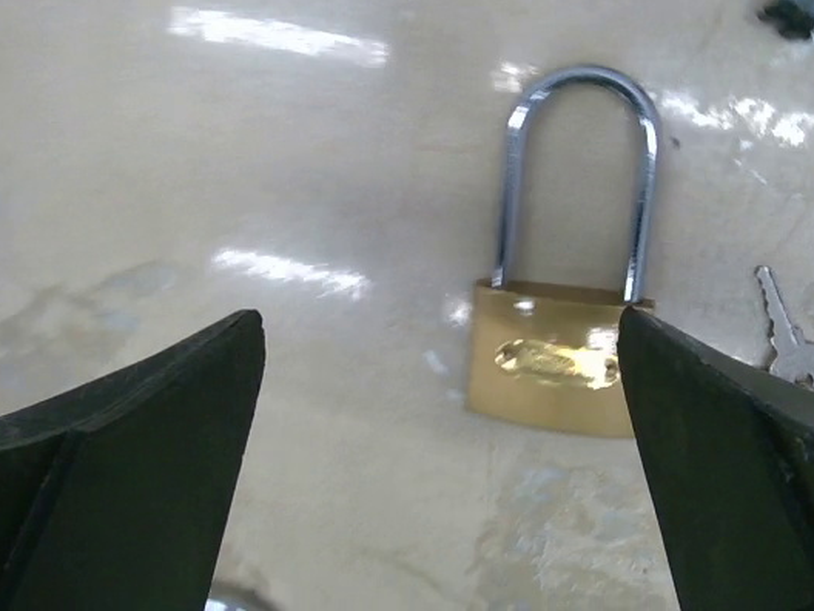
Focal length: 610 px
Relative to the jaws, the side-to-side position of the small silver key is 11.5 cm right.
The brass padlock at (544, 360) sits 5.7 cm from the gripper's fingertips.
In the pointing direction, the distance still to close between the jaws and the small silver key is 1.3 cm.
